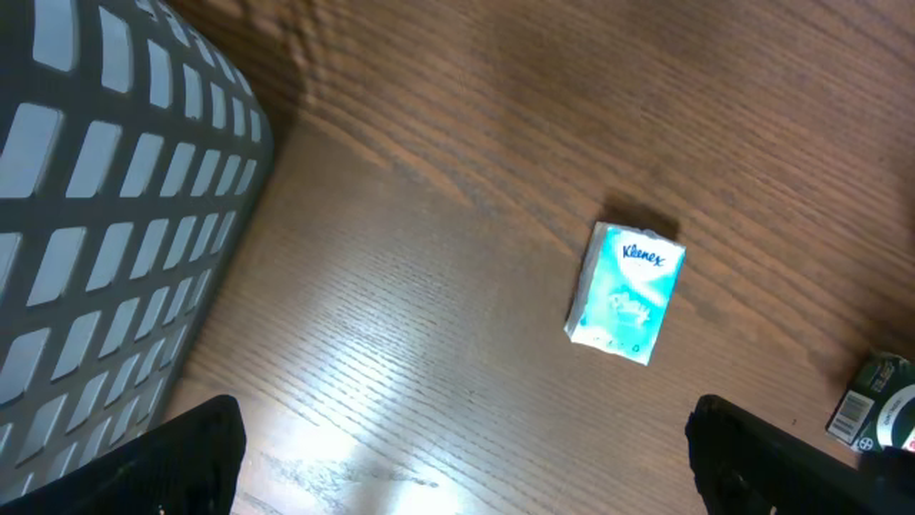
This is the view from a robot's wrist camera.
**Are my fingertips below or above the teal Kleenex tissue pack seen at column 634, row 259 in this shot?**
In the shot, the fingertips are below the teal Kleenex tissue pack seen at column 634, row 259.

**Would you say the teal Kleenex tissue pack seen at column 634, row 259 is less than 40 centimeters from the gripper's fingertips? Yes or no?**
yes

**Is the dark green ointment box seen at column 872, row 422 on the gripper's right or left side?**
Hmm, right.

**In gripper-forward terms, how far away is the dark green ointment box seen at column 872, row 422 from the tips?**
About 14.0 centimeters, forward only.

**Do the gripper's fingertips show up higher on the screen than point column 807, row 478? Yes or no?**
Yes.

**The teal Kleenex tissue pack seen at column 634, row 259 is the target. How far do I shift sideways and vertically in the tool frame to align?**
Shift 10.1 centimeters right and 4.8 centimeters down.

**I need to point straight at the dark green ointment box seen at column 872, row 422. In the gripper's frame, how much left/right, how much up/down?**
It's 25.4 centimeters right and 14.3 centimeters down.

